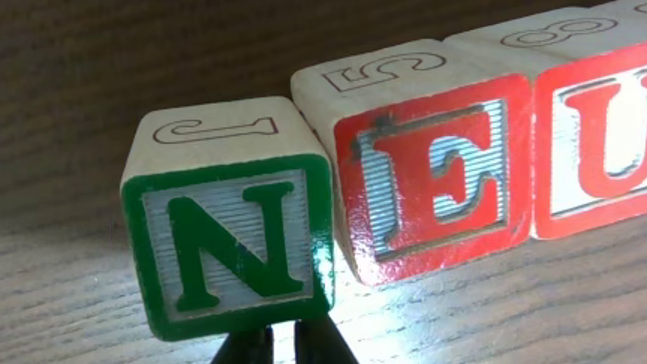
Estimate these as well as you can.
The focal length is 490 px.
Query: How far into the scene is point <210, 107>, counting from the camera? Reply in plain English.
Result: The z-distance from the camera to point <210, 107> is 8.5 centimetres.
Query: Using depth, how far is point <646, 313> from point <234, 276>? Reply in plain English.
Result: Going straight from point <646, 313> to point <234, 276> covers 13.3 centimetres.
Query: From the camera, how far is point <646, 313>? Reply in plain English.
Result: Relative to the camera, point <646, 313> sits at a depth of 14.7 centimetres.
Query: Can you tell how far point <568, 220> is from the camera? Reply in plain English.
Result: The camera is separated from point <568, 220> by 8.3 centimetres.
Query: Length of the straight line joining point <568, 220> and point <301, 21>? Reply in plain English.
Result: Measured in 3D, the distance from point <568, 220> to point <301, 21> is 5.7 centimetres.
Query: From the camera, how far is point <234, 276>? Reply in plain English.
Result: From the lens, point <234, 276> is about 6.7 centimetres away.
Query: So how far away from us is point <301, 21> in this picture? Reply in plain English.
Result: The distance between the lens and point <301, 21> is 8.8 centimetres.
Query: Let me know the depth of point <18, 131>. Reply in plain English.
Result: From where the picture was taken, point <18, 131> is about 8.4 centimetres away.
